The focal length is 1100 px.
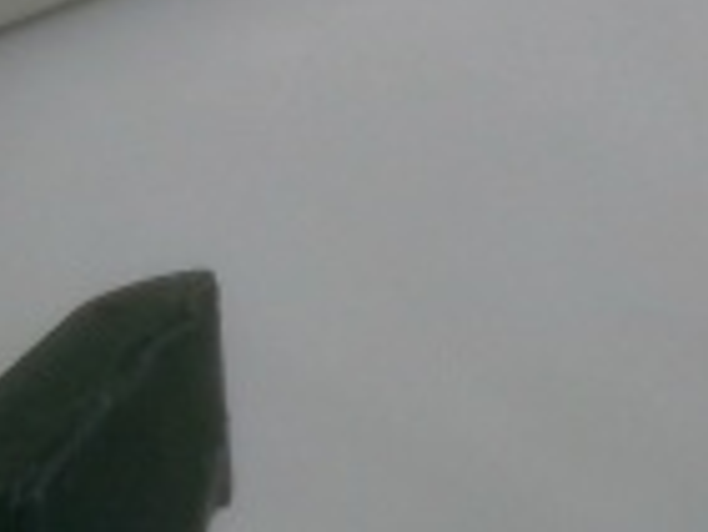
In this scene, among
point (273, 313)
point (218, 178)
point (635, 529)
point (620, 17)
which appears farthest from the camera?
point (620, 17)

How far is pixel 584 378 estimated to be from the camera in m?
0.250

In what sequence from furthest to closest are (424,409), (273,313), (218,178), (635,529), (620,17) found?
1. (620,17)
2. (218,178)
3. (273,313)
4. (424,409)
5. (635,529)

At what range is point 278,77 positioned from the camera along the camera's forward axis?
1.193 feet

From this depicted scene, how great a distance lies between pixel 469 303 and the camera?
0.273 m

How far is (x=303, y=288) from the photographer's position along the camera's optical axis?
0.937 feet

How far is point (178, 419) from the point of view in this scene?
0.088 metres

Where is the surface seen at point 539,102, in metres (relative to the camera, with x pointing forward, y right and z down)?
(0.336, 0.059, -0.051)

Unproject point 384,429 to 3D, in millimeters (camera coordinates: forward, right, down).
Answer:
(247, 8, 36)

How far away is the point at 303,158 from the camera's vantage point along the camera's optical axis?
32.8 centimetres

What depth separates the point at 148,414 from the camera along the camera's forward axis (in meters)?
0.082

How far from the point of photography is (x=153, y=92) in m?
0.366

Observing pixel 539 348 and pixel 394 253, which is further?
pixel 394 253

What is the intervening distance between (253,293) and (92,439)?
21.4cm

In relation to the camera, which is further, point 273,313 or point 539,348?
point 273,313

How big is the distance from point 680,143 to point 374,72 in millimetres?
105

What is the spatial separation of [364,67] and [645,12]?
0.101 meters

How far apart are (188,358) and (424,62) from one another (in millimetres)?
284

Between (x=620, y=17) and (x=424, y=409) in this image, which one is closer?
(x=424, y=409)

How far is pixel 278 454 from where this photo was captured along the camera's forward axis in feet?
0.808

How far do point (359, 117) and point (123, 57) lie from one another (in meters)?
0.093

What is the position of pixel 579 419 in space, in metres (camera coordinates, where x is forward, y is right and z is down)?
(0.241, 0.051, 0.034)

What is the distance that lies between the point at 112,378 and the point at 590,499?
0.542ft
